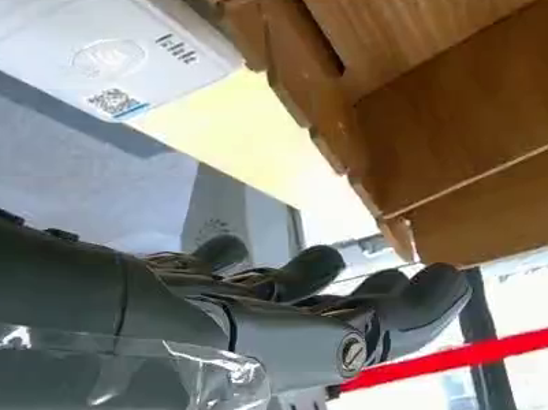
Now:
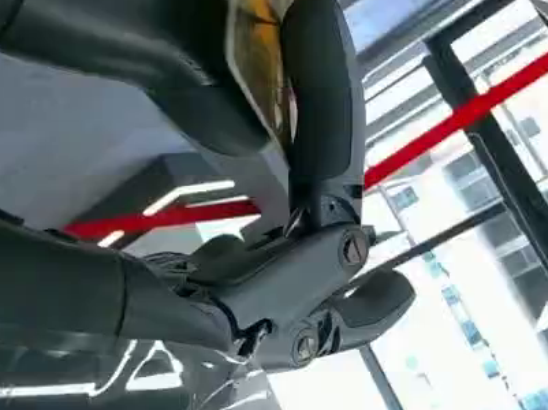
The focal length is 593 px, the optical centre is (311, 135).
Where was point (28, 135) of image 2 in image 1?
[47, 201]
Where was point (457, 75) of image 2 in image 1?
[469, 274]
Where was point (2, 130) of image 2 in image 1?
[26, 190]
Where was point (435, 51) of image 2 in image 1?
hidden
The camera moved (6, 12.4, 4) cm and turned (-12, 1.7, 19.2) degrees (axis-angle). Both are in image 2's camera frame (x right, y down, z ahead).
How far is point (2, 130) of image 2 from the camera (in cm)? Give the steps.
In image 1: (26, 190)
Lens distortion: small
Without the rotation = (26, 190) rotated by (12, -1.7, -19.2) degrees = (22, 162)
Shift in y = 162 - 130 = 32 px
Pixels from centre = 162 - 135 = 27 px
Depth = (focal length · move down - pixels from centre · move ahead) / shift = (593 · 12.4 - 27 · 4) / 32 = (7353.2 - 108) / 32 = 7245.2 / 32 = 226.4 cm
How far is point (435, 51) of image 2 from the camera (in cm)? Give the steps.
In image 1: hidden, so can't triangulate
Depth ≈ 384.9 cm
